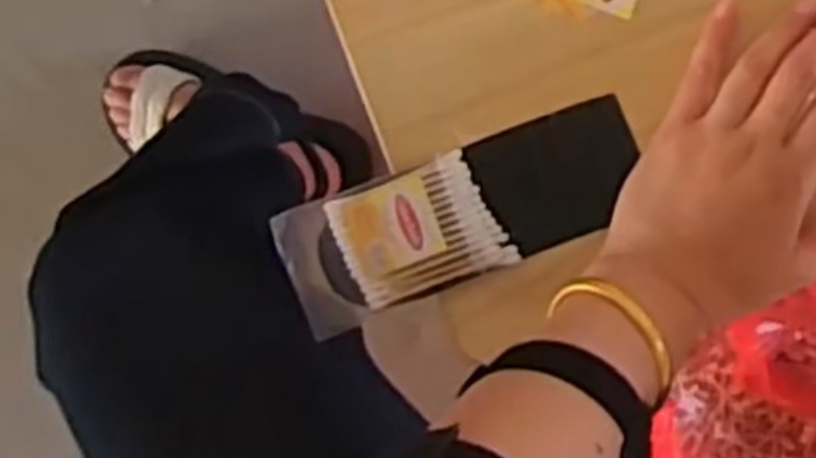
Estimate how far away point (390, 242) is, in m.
0.542
